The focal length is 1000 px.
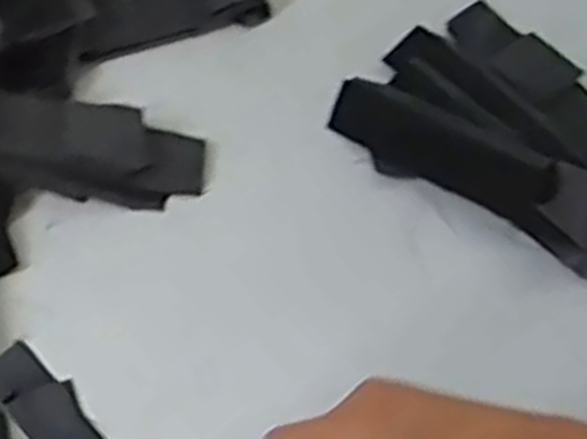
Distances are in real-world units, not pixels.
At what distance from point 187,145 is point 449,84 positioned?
0.18m

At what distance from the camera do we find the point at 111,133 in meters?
0.65

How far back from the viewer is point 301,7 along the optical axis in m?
0.72

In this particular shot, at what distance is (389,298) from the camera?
677mm

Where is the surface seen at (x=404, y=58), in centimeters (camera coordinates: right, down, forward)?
(7.7, -11.2, 69.3)

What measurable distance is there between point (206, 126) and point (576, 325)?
0.28 metres

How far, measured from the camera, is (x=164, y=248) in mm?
676

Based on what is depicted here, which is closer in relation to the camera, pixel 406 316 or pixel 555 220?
pixel 555 220

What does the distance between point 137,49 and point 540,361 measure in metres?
0.36

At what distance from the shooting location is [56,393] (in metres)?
0.39

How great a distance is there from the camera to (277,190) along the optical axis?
0.68 metres

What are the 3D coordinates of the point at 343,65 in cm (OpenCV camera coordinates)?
(3.6, -11.0, 71.3)

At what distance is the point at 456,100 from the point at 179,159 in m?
0.19

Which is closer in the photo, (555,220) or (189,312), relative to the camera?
(555,220)

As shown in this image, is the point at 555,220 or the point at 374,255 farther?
the point at 374,255

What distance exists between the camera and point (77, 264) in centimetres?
65.6

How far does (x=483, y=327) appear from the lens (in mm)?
664

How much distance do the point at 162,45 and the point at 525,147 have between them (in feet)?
0.89

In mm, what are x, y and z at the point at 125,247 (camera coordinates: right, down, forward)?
(-113, 19, 668)

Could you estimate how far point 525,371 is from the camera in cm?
66.6

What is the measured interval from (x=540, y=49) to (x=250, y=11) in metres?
0.21
